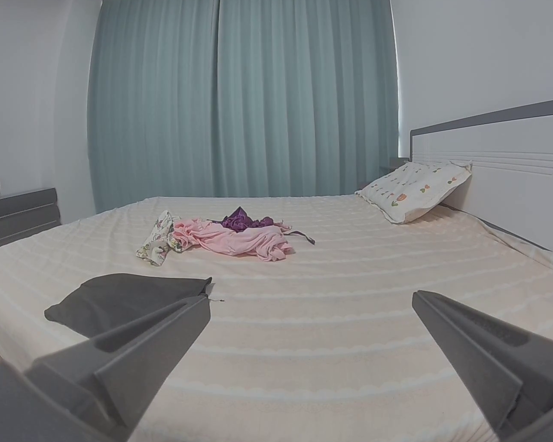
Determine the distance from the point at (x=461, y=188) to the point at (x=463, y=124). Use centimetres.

29.2

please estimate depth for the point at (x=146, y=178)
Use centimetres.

210.9

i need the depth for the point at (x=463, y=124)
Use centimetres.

71.5

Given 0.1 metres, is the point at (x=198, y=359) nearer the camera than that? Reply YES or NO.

NO

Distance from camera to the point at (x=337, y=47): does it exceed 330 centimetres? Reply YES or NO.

NO

